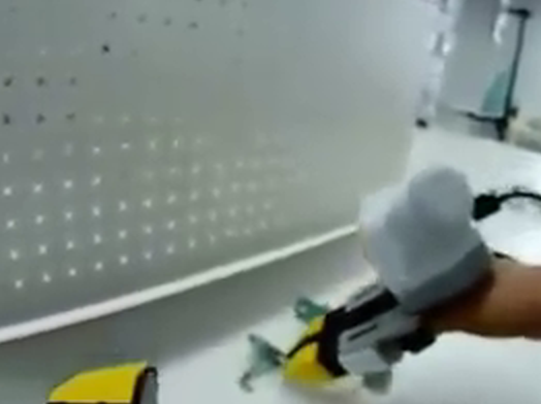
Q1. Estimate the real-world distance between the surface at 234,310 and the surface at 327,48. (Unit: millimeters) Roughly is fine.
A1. 301 millimeters.

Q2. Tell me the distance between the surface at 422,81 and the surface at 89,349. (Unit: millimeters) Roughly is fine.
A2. 605 millimeters.

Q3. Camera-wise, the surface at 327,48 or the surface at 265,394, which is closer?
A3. The surface at 265,394.

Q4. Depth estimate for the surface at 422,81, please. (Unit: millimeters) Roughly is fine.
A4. 660 millimeters.

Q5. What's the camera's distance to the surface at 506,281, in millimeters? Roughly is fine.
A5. 234 millimeters.

